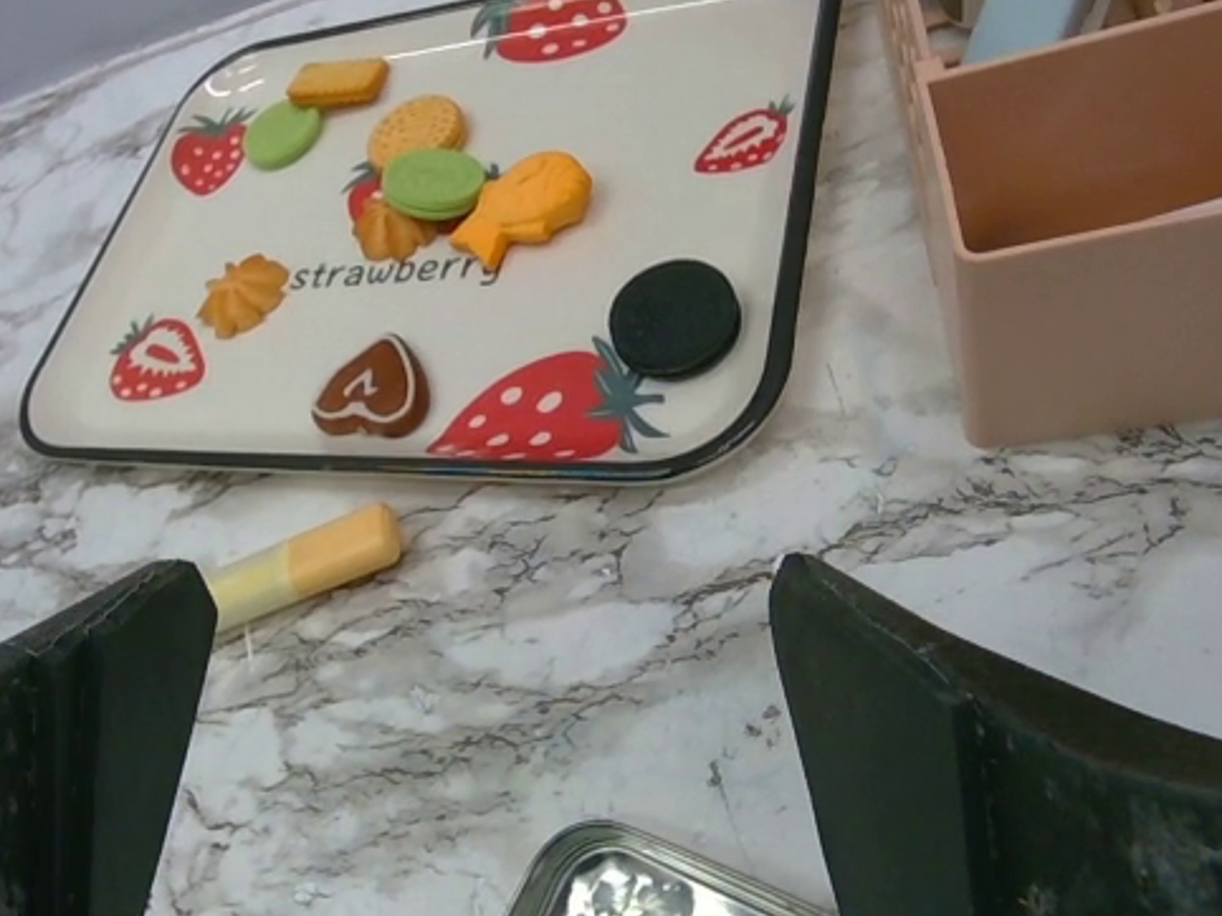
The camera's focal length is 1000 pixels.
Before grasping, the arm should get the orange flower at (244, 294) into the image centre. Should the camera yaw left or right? left
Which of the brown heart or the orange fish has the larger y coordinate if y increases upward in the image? the orange fish
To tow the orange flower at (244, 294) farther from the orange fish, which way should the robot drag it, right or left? left
